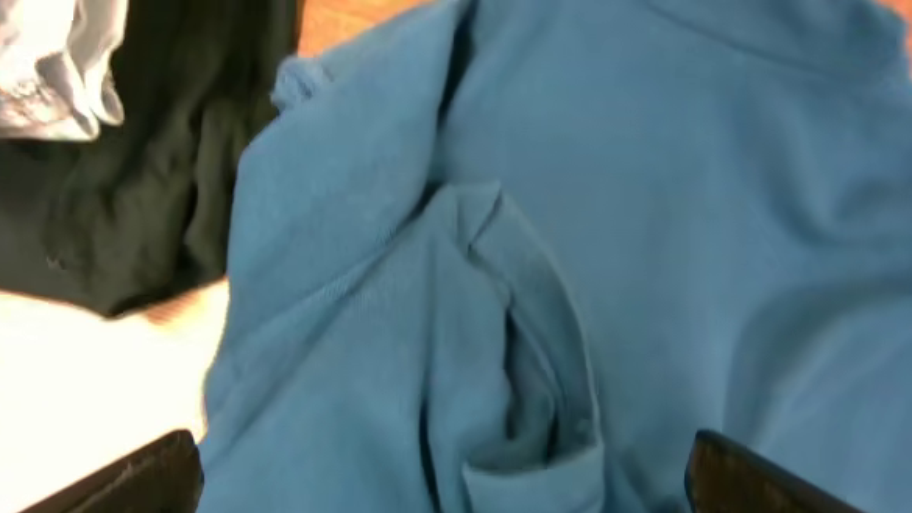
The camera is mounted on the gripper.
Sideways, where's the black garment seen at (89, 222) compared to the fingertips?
For the black garment: 4.8 in left.
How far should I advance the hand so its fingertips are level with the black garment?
Around 3.6 in to go.
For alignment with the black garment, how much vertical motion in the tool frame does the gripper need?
Around 0.5 in up, I think.
